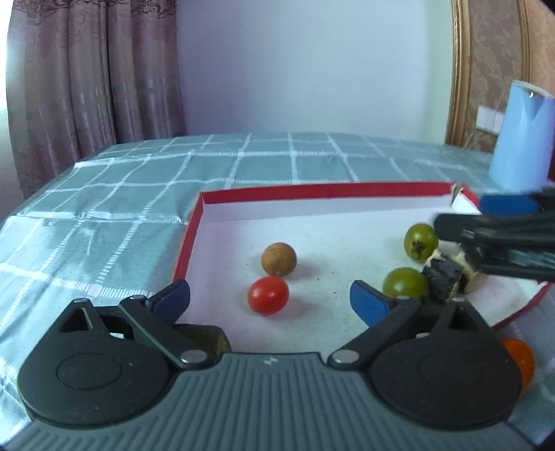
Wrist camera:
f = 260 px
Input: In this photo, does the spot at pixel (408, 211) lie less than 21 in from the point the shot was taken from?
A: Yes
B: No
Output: A
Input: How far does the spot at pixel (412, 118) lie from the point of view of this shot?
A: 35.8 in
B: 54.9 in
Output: A
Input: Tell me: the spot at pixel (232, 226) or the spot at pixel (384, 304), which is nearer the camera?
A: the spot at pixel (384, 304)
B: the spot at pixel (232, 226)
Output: A
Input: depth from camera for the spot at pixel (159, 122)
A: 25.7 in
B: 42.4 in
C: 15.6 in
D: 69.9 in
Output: B
